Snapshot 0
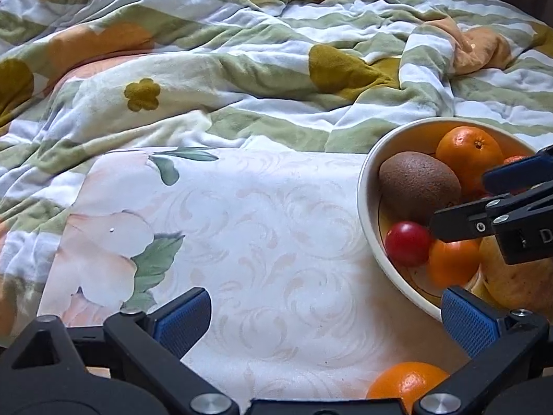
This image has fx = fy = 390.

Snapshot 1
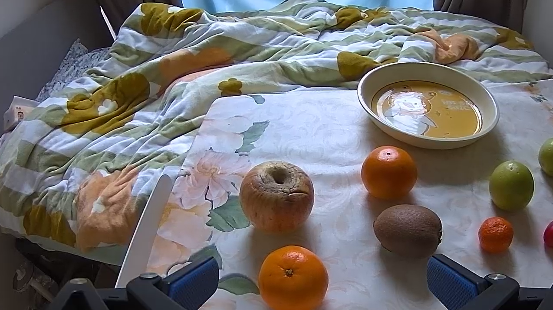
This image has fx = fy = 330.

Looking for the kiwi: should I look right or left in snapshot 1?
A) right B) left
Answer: A)
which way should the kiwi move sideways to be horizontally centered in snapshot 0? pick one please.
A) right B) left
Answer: B)
